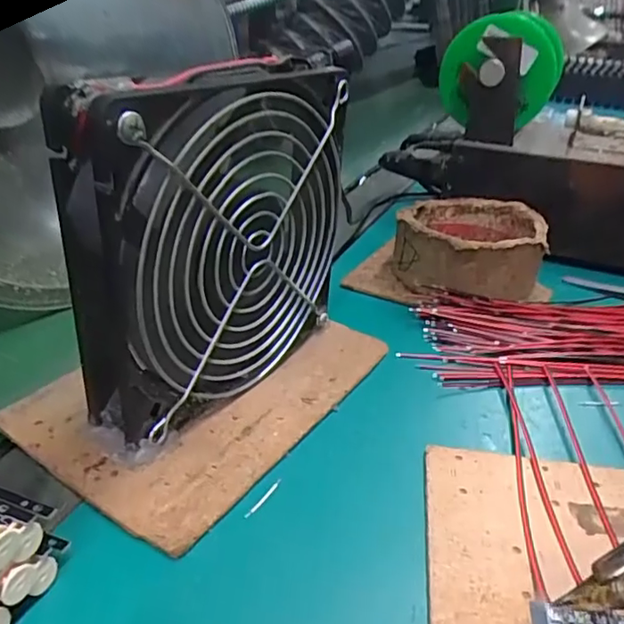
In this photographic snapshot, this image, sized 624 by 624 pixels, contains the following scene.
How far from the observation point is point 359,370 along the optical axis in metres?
0.253

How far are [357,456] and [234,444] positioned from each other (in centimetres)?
4.6

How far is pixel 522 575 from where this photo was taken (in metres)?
0.167

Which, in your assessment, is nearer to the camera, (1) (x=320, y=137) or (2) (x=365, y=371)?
(1) (x=320, y=137)

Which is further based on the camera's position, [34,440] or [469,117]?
[469,117]

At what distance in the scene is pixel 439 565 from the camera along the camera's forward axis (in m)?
0.168

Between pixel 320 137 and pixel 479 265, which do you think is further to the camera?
pixel 479 265

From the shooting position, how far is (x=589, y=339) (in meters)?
0.281

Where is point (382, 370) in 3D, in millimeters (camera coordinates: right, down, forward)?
(32, 26, 255)

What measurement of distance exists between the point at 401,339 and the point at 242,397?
3.66 inches

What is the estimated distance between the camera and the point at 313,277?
0.247 m

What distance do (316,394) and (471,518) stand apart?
7.9 cm

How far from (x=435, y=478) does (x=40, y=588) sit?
12.6cm

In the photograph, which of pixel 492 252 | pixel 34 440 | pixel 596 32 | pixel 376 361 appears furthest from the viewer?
pixel 596 32

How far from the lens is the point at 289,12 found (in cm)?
46.5

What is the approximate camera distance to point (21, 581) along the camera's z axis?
14.6cm

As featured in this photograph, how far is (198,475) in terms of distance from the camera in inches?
7.63

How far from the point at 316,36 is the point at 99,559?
428mm

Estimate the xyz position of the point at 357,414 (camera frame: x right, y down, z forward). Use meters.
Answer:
(0.019, 0.042, 0.230)

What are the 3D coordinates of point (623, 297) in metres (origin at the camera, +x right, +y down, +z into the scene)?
(0.181, -0.009, 0.328)

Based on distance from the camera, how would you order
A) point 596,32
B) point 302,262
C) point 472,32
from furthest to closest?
1. point 596,32
2. point 472,32
3. point 302,262

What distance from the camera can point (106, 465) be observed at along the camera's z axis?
0.638 feet

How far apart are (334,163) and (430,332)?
0.103 meters
